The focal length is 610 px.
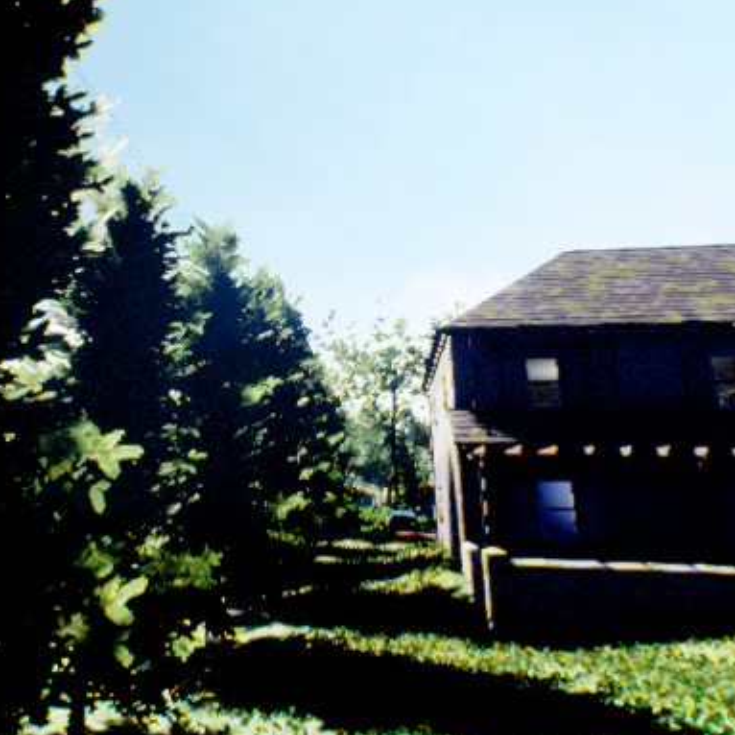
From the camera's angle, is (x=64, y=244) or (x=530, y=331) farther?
(x=530, y=331)

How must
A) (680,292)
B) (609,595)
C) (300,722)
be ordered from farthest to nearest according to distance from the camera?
(680,292), (609,595), (300,722)

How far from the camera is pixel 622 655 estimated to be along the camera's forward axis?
11.7 metres

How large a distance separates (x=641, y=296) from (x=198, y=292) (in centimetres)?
1418

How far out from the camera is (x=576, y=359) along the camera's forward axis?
63.4ft

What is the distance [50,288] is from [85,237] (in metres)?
1.50

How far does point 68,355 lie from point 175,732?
596 cm

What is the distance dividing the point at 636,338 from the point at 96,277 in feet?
57.4

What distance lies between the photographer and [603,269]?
76.6 feet

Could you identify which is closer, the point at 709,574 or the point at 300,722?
the point at 300,722

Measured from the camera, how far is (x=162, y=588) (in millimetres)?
9847

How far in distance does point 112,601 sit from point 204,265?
1233cm

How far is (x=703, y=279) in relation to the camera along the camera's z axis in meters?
22.1

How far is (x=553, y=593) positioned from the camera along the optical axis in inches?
527

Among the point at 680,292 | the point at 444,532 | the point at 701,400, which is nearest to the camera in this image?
the point at 701,400

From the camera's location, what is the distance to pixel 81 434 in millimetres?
5540

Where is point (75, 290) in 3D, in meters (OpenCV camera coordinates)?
(-4.75, -1.25, 9.33)

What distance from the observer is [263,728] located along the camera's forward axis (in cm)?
991

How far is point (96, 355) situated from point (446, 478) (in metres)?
15.6

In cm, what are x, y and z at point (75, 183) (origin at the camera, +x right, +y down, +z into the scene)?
(-320, -202, 615)

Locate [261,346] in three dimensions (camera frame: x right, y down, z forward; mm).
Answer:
(-3700, -809, 20780)

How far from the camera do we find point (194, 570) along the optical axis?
1036cm

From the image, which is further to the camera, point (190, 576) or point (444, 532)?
point (444, 532)
